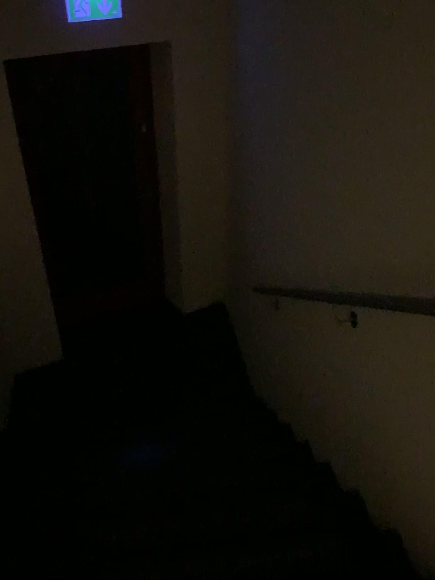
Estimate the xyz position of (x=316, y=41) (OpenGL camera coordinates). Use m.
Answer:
(0.36, 0.90, -2.06)

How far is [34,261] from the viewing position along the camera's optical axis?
3758mm

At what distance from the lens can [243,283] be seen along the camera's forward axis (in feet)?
12.9

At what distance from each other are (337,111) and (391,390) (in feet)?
3.11

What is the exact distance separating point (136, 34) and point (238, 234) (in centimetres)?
141

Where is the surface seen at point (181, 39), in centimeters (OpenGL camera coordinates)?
(-22, 157, -359)

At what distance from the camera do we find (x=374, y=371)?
1.88 meters

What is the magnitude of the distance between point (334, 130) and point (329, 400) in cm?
109

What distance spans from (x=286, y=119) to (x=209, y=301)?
248 cm

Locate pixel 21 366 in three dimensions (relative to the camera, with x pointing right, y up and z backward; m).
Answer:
(-1.33, -0.52, -3.89)

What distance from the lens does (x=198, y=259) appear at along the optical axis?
456 centimetres

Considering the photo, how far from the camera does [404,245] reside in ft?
5.16

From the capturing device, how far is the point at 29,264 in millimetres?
3750

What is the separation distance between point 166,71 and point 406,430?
2.91 m

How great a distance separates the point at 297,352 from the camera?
276 centimetres

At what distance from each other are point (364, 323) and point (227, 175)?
7.38 feet

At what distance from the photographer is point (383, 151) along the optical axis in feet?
5.38

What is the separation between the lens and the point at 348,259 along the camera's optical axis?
201 centimetres
